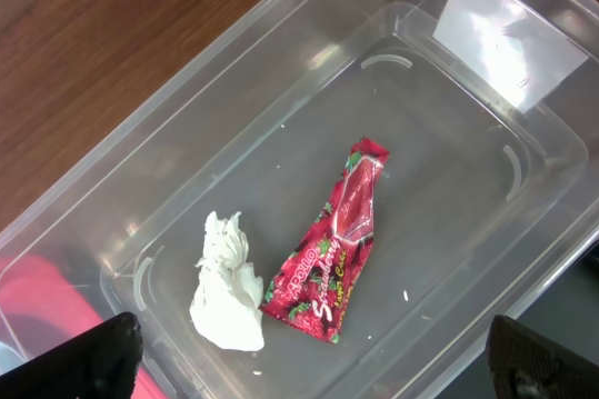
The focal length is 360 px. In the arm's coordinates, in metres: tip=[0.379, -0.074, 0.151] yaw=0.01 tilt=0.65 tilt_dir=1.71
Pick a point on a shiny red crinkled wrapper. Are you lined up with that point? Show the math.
Shiny red crinkled wrapper: pixel (333, 261)
Where the gripper would land if lowered vertically: (337, 298)
Gap right in the picture ≈ -0.002 m
Gap up in the picture ≈ 0.025 m
Picture right, in the arm's axes = (cos(yaw), sin(yaw)) = (cos(0.01), sin(0.01)) = (1.000, 0.010)
Picture up, in the arm's axes = (-sin(yaw), cos(yaw)) = (-0.010, 1.000)
Move = gap right × picture right + gap up × picture up = -0.002 × (1.000, 0.010) + 0.025 × (-0.010, 1.000) = (-0.002, 0.025) m
Goal = tip + move = (0.379, -0.074) + (-0.002, 0.025) = (0.377, -0.049) m
Distance to move = √((-0.002)² + 0.025²) = 0.025 m
Lined up (within 0.02 m)? 0.025 ≥ 0.02, so no
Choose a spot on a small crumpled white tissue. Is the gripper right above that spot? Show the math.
Small crumpled white tissue: pixel (226, 291)
Where the gripper would land if lowered vertically: (337, 298)
Gap right in the picture ≈ -0.069 m
Gap up in the picture ≈ 0.006 m
Picture right, in the arm's axes = (cos(yaw), sin(yaw)) = (cos(0.01), sin(0.01)) = (1.000, 0.010)
Picture up, in the arm's axes = (-sin(yaw), cos(yaw)) = (-0.010, 1.000)
Move = gap right × picture right + gap up × picture up = -0.069 × (1.000, 0.010) + 0.006 × (-0.010, 1.000) = (-0.069, 0.005) m
Goal = tip + move = (0.379, -0.074) + (-0.069, 0.005) = (0.310, -0.069) m
Distance to move = √((-0.069)² + 0.005²) = 0.069 m
Lined up (within 0.02 m)? 0.069 ≥ 0.02, so no
